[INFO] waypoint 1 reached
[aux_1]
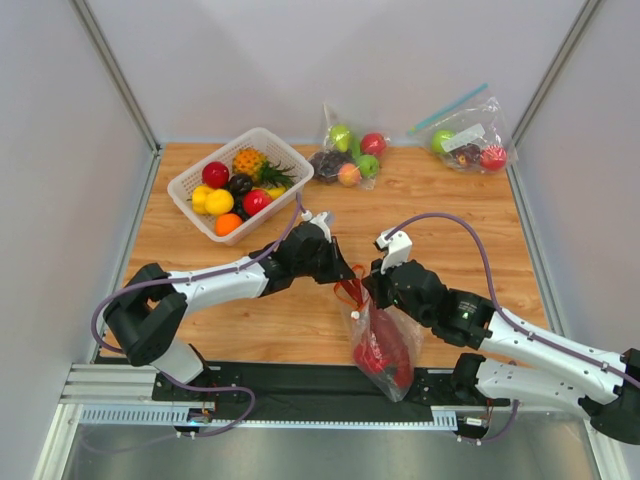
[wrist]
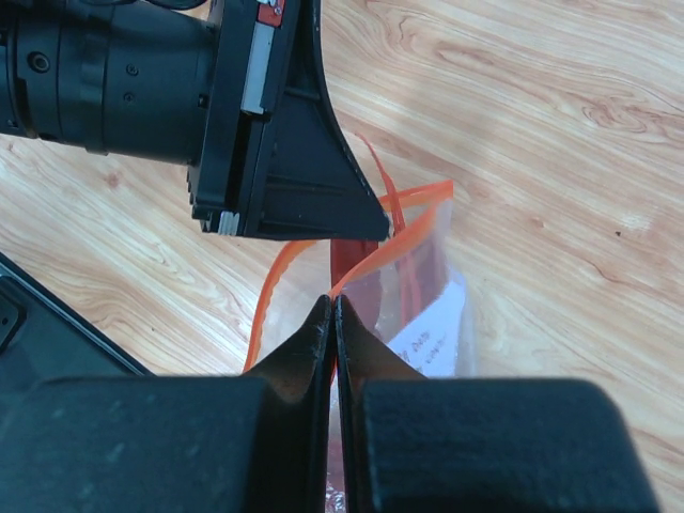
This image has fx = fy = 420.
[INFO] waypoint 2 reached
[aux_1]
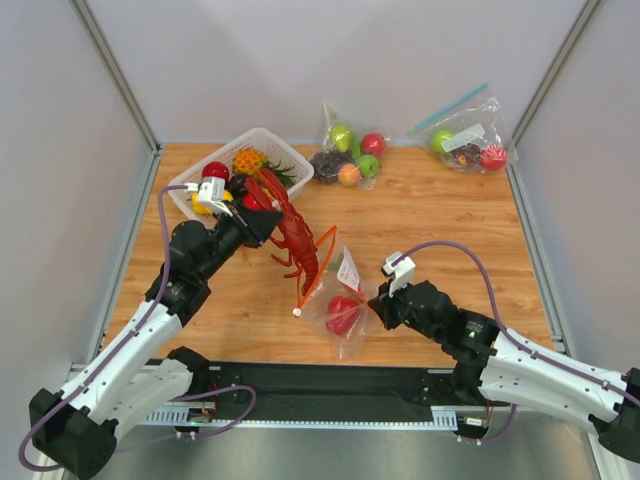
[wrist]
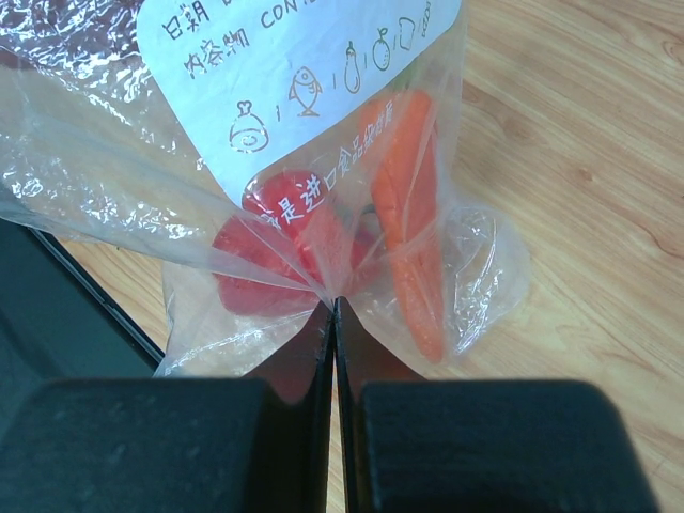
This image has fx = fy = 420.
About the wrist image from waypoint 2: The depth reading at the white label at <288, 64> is 0.112 m.
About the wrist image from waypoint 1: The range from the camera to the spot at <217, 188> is 0.145 m.
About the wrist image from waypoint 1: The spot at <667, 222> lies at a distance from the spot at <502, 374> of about 0.160 m.
